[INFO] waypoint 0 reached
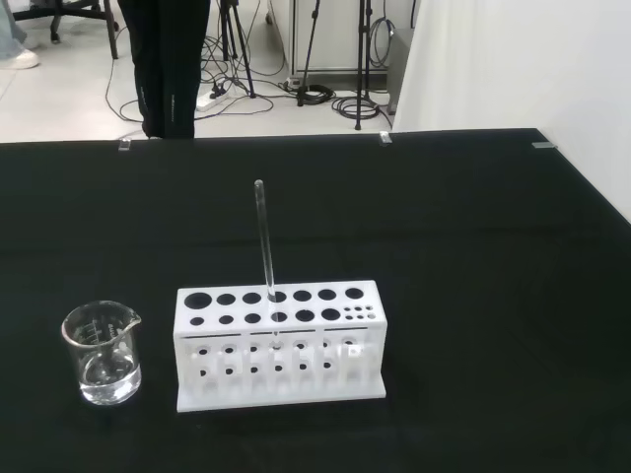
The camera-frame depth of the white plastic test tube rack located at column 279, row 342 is 0.65 meters.
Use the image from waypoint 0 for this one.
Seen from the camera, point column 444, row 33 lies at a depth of 1.75 meters.
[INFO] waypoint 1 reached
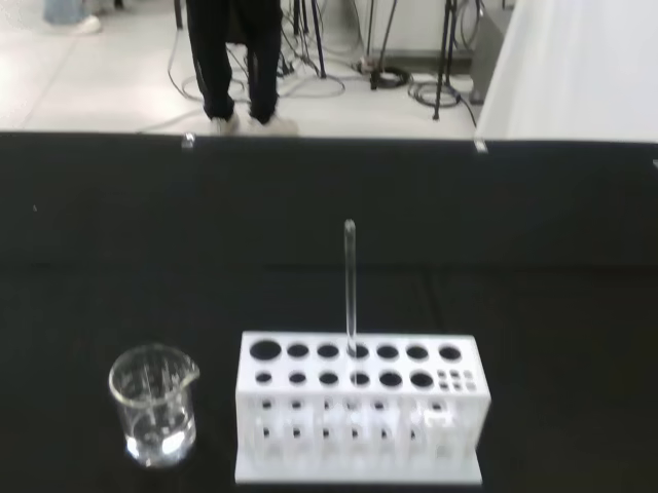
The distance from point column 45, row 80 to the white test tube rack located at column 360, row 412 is 2.70 meters.
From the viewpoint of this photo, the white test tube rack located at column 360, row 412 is 0.57 meters away.
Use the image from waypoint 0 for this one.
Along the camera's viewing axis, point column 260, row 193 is 0.58 meters out.
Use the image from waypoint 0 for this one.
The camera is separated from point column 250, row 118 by 2.88 meters.
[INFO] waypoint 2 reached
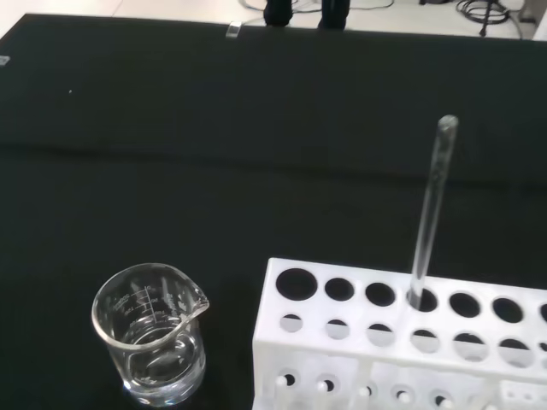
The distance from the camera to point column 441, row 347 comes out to 0.34 meters.
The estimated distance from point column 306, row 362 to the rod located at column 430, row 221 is 0.18 meters.
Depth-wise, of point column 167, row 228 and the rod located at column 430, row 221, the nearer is the rod located at column 430, row 221.
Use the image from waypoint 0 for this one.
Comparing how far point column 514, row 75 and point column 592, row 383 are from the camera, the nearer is point column 592, row 383.
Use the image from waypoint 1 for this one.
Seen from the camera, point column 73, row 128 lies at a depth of 2.47 meters.
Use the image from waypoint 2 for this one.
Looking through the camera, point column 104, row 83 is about 0.72 meters away.
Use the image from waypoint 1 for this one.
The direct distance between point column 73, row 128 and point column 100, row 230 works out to 1.81 meters.
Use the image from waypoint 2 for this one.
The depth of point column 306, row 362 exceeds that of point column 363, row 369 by 0.07 meters.
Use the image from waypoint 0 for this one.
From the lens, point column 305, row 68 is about 3.11 meters away.
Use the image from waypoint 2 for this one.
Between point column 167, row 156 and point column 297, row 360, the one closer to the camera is point column 297, row 360.
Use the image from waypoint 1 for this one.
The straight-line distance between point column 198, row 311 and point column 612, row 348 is 0.49 meters.
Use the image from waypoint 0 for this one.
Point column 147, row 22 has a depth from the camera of 2.17 meters.
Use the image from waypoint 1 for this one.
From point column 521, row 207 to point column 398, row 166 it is 0.21 meters.
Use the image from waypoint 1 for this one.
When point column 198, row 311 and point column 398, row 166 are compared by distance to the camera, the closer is point column 198, row 311.
